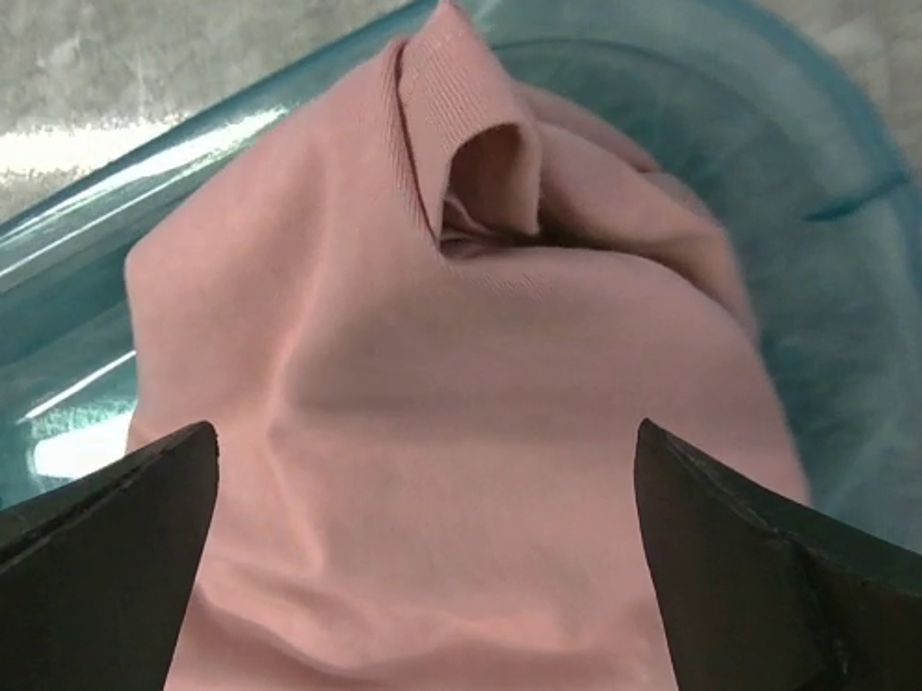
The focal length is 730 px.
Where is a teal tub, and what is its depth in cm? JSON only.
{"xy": [852, 264], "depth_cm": 23.0}
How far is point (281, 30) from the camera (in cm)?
23.1
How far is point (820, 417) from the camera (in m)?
0.242
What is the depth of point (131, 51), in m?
0.237
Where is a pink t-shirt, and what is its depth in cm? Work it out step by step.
Pixel: (434, 448)
Edges: (140, 398), (779, 407)
Apparent span = sqrt((779 - 140)**2 + (407 - 398)**2) = 639 px
Real span ~ 16.7 cm
Distance = focal length * real span / apparent span = 730 * 16.7 / 639 = 19.1 cm
